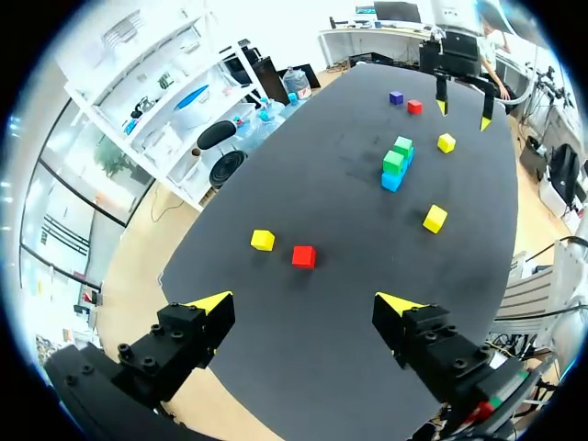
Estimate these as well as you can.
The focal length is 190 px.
> How far does the camera sit from pixel column 354, row 195 in meters? Leave out the unit.
0.357
> Say which is more distant from the camera: pixel column 164, row 224 or pixel column 279, row 358.
pixel column 164, row 224
> I need to know if pixel column 431, row 227 is closer than 0.6 m to the camera.
Yes
> Find out if pixel column 303, row 71 is farther than 0.8 m from the camera
Yes
> distance from pixel column 354, row 195 to pixel column 164, row 224 in meters? Leave out the unit.
2.191
> Is the gap between the camera and pixel column 299, row 318 smaller than 0.6 m?
Yes
> what depth is pixel column 397, row 171 at
(in meters) Leave out the unit.
0.298
